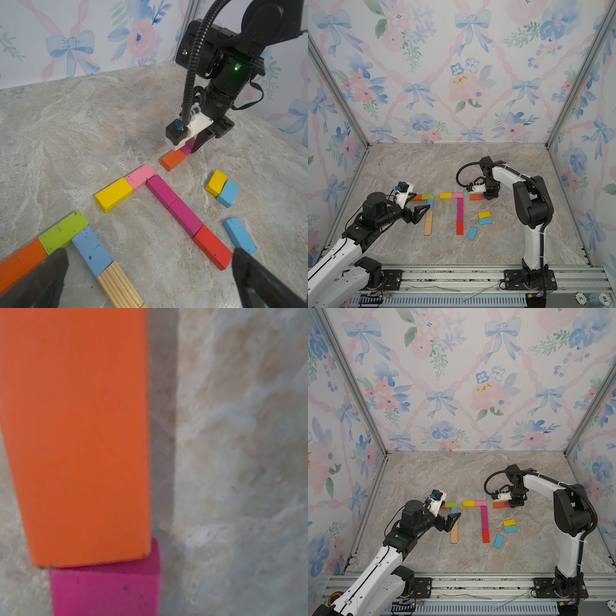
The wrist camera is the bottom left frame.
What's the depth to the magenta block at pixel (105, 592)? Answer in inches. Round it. 3 in
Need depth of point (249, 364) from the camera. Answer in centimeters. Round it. 8 cm
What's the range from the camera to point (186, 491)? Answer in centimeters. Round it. 9 cm
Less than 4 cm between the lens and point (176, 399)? no
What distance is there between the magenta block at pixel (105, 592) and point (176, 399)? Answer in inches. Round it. 2 in
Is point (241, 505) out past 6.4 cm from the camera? yes
